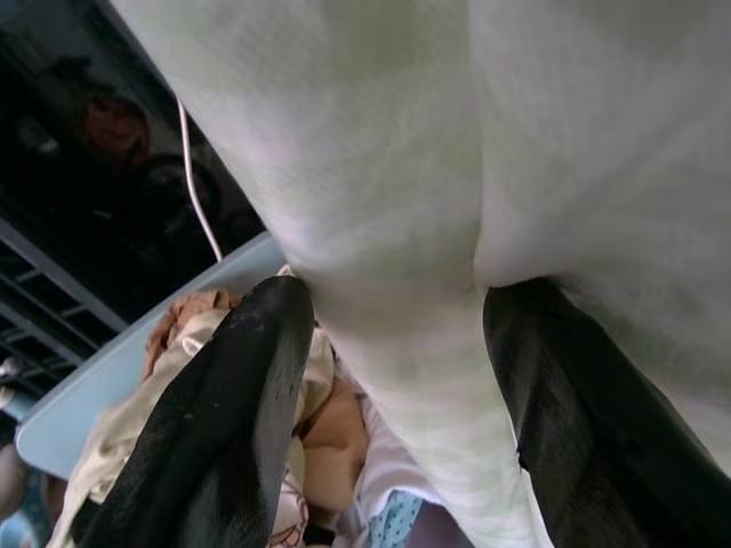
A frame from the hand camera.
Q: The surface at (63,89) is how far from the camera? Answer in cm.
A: about 88 centimeters
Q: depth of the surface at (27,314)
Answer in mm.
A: about 975 millimeters
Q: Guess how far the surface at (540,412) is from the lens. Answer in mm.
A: about 71 millimeters
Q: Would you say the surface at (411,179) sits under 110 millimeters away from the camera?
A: yes
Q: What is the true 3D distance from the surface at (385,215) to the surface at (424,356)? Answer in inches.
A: about 2 inches
